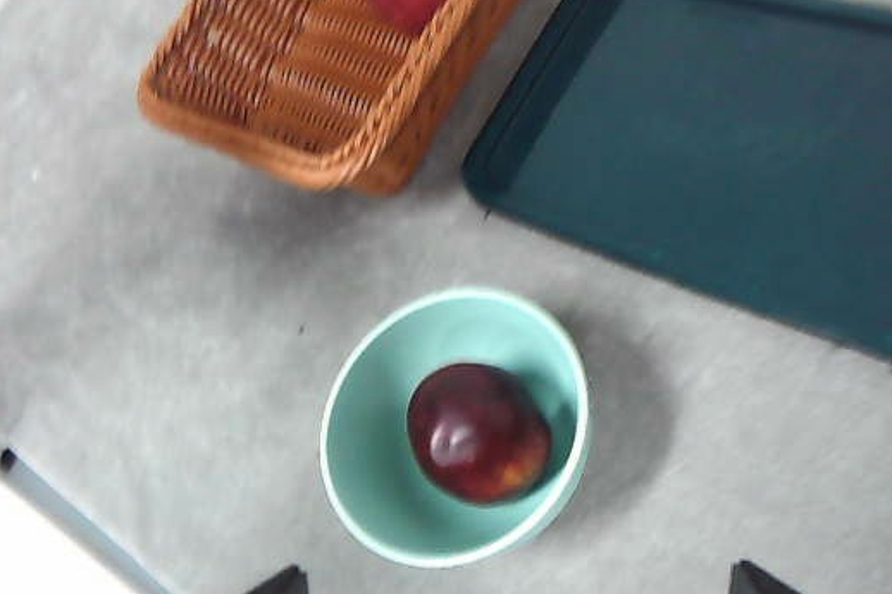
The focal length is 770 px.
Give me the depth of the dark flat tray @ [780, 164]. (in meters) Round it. 0.36 m, roughly.
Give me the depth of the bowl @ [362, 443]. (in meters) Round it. 0.36 m, roughly.
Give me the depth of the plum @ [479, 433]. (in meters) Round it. 0.31 m, roughly.
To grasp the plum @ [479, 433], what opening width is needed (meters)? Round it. It measures about 0.05 m.
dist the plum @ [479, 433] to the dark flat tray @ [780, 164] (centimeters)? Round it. 19 cm or so.
